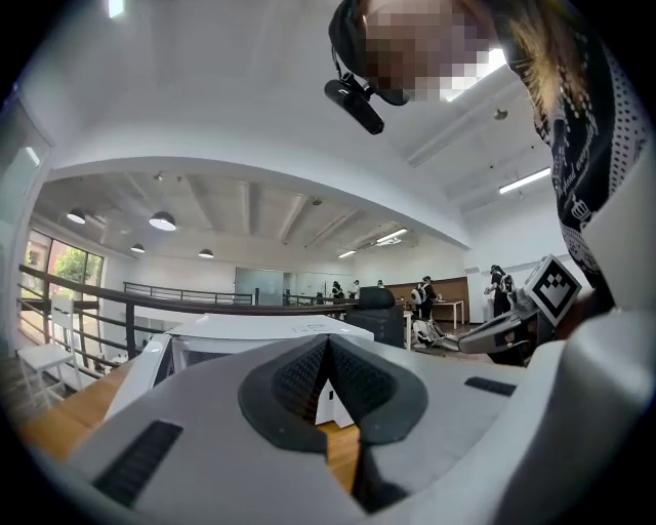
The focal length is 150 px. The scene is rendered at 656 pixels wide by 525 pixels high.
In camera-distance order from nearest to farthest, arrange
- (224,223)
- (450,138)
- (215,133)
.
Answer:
(215,133) < (450,138) < (224,223)

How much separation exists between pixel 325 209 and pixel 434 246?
350.9 centimetres

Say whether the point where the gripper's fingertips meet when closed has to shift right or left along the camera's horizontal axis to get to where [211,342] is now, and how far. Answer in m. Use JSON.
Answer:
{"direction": "left", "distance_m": 0.215}

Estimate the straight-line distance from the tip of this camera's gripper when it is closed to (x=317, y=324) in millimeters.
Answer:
350

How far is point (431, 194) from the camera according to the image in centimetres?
255.6

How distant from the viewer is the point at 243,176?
47.58 inches

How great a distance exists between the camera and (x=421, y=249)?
4512 millimetres

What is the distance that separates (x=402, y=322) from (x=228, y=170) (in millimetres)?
2006

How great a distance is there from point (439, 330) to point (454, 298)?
191.2 centimetres

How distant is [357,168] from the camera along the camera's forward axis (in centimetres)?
170.2

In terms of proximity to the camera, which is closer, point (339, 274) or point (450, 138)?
point (450, 138)

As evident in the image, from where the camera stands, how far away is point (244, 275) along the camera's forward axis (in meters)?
4.818

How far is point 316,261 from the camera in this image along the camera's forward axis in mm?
5337

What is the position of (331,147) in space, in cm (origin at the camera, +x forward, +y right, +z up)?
(159.2, 5.8, 135.4)

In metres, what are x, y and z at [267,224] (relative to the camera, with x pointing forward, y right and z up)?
(4.893, -1.971, 1.258)

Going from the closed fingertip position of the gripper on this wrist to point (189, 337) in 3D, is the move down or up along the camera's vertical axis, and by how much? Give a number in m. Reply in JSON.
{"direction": "down", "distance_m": 0.082}

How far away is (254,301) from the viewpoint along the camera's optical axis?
4808mm

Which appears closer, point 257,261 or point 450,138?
point 450,138

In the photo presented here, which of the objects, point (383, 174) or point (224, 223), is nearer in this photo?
point (383, 174)

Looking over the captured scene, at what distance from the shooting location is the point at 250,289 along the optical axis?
15.814 feet

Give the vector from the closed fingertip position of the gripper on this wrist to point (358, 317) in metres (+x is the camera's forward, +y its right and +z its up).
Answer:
(1.032, 0.233, -0.371)

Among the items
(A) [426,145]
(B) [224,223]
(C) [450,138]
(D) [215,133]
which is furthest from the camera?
(B) [224,223]

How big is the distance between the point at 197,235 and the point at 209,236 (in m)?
0.421

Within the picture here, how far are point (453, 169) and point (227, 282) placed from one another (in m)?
6.662

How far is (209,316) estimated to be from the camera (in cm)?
41.8

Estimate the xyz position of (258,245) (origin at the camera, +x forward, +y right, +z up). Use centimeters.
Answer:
(512.6, -234.6, 56.9)

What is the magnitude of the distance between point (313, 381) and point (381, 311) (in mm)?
1260
